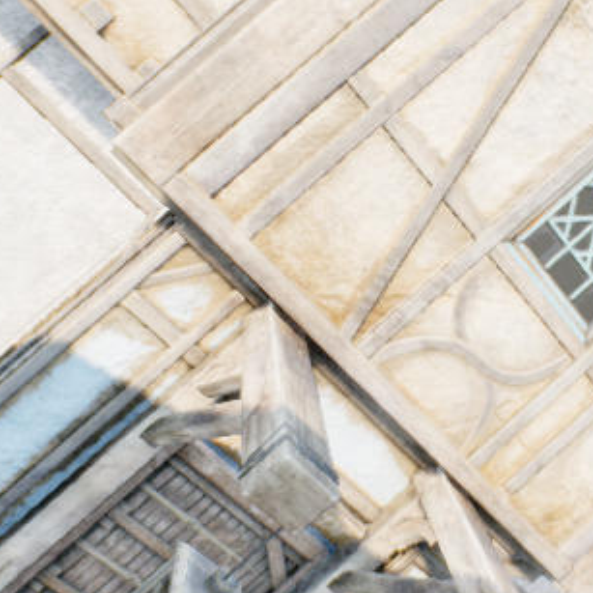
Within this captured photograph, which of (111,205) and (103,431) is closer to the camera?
(103,431)

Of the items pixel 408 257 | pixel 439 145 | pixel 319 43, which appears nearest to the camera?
pixel 319 43

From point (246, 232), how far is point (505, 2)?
1.69 meters

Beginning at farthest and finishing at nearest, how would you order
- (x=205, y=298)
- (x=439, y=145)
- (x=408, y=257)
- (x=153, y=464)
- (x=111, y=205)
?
(x=111, y=205) > (x=153, y=464) > (x=205, y=298) > (x=408, y=257) > (x=439, y=145)

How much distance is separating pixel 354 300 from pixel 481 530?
1.45 meters

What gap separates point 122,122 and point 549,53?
216cm

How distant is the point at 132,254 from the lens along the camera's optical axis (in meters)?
3.39

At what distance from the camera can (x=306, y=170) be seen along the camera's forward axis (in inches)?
117

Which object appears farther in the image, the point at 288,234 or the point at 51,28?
the point at 51,28

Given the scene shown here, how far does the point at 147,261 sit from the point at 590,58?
2496mm

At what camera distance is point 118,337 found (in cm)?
344

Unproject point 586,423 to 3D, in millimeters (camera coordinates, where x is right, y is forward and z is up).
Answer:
(1747, 3602, -762)

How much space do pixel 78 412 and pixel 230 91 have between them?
1.86 metres

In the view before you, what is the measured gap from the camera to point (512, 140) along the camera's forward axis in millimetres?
3009

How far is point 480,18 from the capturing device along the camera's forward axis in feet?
9.02

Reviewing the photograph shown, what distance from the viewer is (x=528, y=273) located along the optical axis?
10.8 ft

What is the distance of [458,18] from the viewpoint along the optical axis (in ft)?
9.13

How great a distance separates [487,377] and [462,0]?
2.05 metres

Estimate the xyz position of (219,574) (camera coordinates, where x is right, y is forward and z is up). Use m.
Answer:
(-0.23, 2.29, -0.91)

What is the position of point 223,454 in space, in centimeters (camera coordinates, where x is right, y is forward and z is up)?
(-37, 373, -85)

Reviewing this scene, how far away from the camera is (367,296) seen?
3219 mm

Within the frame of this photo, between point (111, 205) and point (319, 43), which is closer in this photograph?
point (319, 43)

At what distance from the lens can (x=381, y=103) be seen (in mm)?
2868
